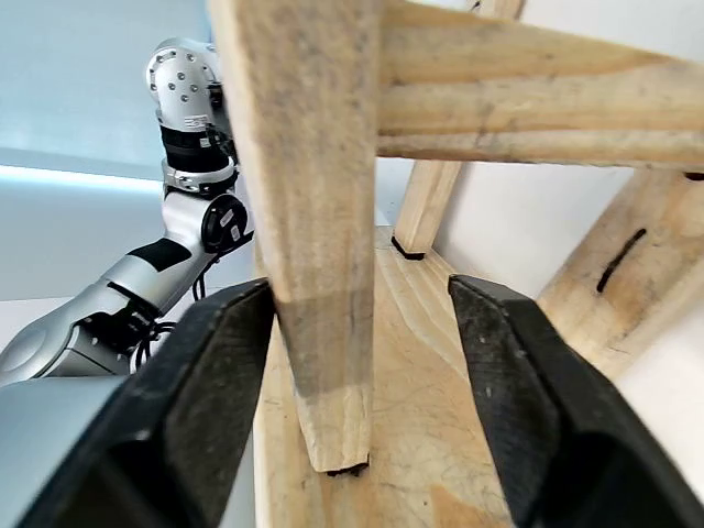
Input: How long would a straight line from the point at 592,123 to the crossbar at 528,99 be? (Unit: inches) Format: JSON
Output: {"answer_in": 0.7}
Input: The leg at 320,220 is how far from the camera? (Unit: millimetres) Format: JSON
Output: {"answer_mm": 70}
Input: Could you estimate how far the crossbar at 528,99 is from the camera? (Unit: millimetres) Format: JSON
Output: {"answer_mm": 70}
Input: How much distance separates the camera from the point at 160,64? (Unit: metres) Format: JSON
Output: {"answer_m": 0.278}
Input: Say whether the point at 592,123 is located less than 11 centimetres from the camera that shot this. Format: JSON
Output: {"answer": true}
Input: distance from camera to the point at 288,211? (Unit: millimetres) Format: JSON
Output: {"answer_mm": 68}
